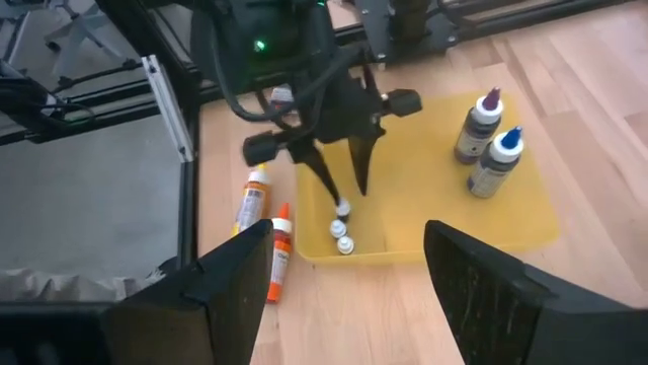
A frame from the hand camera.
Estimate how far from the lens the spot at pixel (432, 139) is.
44.1 cm
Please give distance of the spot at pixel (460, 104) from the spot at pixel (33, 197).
194.7 cm
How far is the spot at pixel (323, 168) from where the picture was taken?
33.8 cm
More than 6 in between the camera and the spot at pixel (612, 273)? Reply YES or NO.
YES
